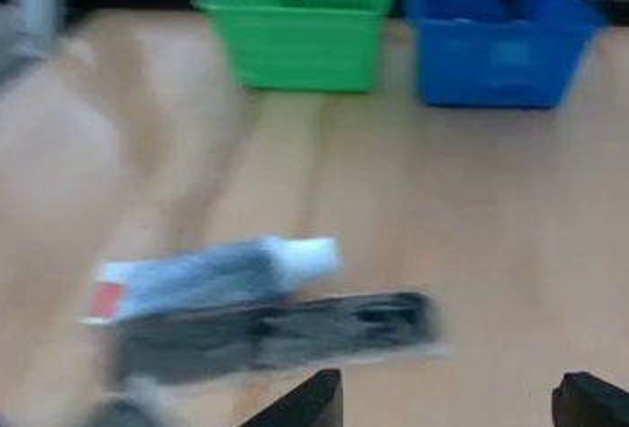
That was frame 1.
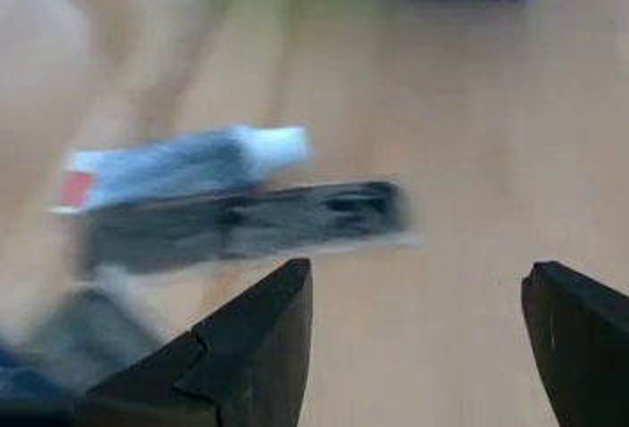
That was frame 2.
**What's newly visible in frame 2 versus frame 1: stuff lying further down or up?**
Down.

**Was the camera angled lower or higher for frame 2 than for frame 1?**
Lower.

